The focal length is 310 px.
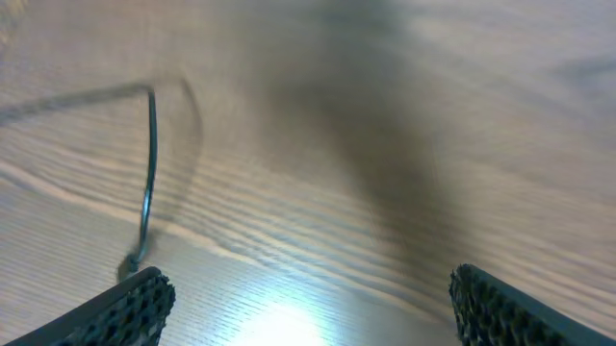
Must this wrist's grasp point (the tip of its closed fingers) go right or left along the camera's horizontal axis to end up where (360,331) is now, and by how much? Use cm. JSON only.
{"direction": "right", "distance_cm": 4.5}

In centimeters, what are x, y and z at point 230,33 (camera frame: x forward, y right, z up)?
(31.3, -8.1, 14.2)

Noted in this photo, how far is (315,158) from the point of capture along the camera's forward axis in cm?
29.6

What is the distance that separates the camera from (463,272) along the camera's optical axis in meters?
0.089

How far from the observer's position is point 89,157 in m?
0.294

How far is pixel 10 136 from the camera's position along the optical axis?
0.296 metres

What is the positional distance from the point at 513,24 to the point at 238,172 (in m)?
0.315

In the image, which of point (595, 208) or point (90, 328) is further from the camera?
point (595, 208)

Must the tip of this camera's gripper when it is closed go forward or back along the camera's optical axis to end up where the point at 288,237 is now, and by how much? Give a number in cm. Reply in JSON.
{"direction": "forward", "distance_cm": 19.0}

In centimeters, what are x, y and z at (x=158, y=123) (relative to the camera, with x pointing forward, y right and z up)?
(30.0, -14.7, 4.8)

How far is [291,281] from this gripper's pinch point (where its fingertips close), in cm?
19.6

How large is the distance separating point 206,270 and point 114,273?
0.084 meters

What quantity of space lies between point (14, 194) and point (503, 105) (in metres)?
0.473

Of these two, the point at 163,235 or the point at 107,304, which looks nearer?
the point at 107,304

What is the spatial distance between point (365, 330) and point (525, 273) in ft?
0.508

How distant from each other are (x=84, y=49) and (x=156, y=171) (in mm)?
148

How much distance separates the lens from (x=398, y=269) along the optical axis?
28.2 centimetres

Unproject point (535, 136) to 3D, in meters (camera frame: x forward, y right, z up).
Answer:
(0.300, 0.218, 0.035)

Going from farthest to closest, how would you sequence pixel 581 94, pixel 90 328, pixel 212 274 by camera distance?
pixel 581 94 > pixel 212 274 > pixel 90 328

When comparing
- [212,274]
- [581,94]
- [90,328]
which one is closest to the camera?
[90,328]

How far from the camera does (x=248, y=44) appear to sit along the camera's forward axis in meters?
0.312

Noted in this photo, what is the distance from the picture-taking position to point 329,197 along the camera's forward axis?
29.1 cm

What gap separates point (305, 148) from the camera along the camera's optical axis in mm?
297

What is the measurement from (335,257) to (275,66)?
0.192 metres

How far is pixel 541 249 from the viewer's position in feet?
0.936

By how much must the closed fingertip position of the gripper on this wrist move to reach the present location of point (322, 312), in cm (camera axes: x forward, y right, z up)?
(18.1, 1.2, -9.0)
